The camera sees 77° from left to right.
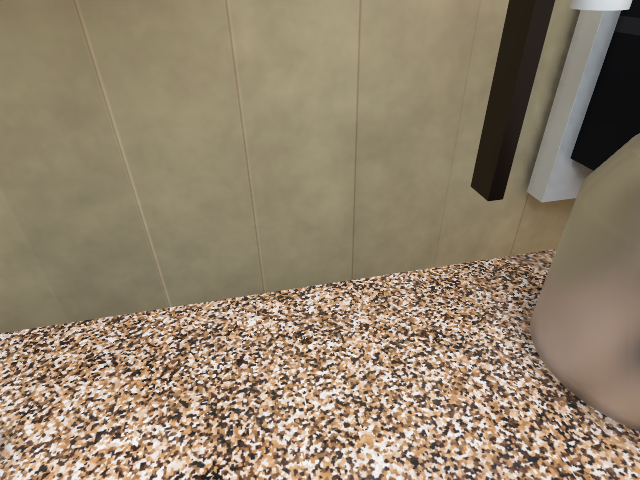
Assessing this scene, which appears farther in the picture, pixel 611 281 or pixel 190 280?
pixel 190 280

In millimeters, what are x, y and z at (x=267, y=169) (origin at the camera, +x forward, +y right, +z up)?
(1175, -153, 205)

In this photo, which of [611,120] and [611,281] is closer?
[611,281]

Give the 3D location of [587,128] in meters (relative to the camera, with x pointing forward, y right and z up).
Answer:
(1.173, 0.777, 0.324)

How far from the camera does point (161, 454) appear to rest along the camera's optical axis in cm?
45.1

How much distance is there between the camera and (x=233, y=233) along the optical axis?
126.8 centimetres

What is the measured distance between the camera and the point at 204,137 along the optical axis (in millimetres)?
1088

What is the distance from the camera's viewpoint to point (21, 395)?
51.8 cm

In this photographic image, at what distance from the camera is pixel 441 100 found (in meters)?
1.17

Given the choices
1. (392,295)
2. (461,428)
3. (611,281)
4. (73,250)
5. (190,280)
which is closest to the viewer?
(611,281)

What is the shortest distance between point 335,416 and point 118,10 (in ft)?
3.12

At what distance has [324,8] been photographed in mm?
978

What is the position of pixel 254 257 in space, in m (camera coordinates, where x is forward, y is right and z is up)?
(1.334, -0.216, -0.058)

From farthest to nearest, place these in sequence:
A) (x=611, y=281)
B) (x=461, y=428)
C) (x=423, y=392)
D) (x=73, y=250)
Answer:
1. (x=73, y=250)
2. (x=423, y=392)
3. (x=461, y=428)
4. (x=611, y=281)

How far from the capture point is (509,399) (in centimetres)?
49.9

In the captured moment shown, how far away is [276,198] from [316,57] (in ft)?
1.35

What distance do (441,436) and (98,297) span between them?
1190mm

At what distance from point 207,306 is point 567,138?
115.4 centimetres

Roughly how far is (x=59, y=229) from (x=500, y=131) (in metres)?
1.17

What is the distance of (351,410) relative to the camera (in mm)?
491

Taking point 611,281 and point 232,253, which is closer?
point 611,281

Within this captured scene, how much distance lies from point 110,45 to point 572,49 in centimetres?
120.6

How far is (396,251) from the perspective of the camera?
1446 millimetres
